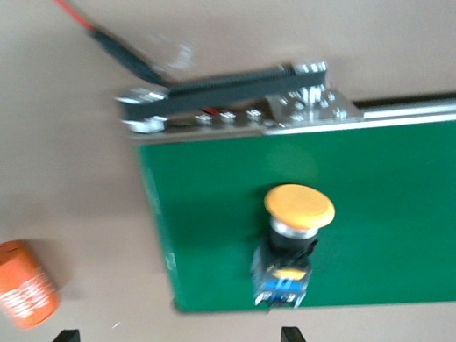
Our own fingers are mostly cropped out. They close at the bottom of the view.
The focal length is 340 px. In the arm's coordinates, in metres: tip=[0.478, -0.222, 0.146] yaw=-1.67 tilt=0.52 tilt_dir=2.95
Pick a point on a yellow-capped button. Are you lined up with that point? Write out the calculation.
Yellow-capped button: at (298, 205)
Where the gripper would land: (195, 227)
Gap right in the image ≈ 0.064 m
Gap up in the image ≈ 0.030 m
Image right, in the arm's axes = (cos(yaw), sin(yaw)) = (cos(-1.67), sin(-1.67)) = (-0.099, -0.995)
Image up, in the arm's axes = (-sin(yaw), cos(yaw)) = (0.995, -0.099)
Move = gap right × image right + gap up × image up = 0.064 × (-0.099, -0.995) + 0.030 × (0.995, -0.099) = (0.024, -0.067) m
Goal = tip + move = (0.478, -0.222) + (0.024, -0.067) = (0.502, -0.289) m
Distance to move = √(0.024² + (-0.067)²) = 0.071 m
Lined up (within 0.02 m)? 0.071 ≥ 0.02, so no
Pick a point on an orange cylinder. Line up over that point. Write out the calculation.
Orange cylinder: at (10, 271)
Where the gripper would land: (195, 227)
Gap right in the image ≈ -0.175 m
Gap up in the image ≈ -0.079 m
Image right, in the arm's axes = (cos(yaw), sin(yaw)) = (cos(-1.67), sin(-1.67)) = (-0.099, -0.995)
Image up, in the arm's axes = (-sin(yaw), cos(yaw)) = (0.995, -0.099)
Move = gap right × image right + gap up × image up = -0.175 × (-0.099, -0.995) + (-0.079) × (0.995, -0.099) = (-0.061, 0.182) m
Goal = tip + move = (0.478, -0.222) + (-0.061, 0.182) = (0.417, -0.040) m
Distance to move = √((-0.061)² + 0.182²) = 0.192 m
Lined up before the move (within 0.02 m)? 0.192 ≥ 0.02, so no
